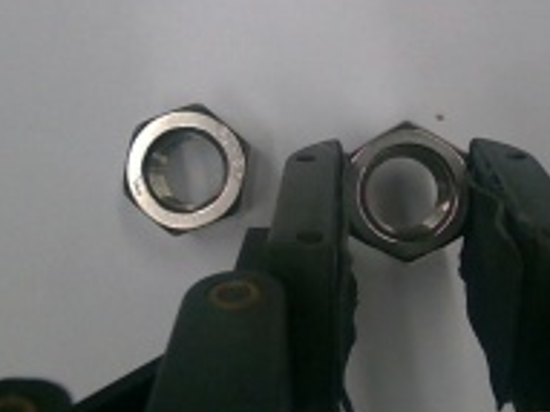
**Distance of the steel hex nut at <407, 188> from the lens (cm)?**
10.4cm

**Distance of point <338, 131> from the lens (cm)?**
12.0cm

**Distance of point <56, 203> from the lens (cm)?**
12.5cm

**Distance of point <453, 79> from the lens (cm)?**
11.7cm

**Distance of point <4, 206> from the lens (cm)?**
12.6cm

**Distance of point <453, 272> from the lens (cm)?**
11.8cm

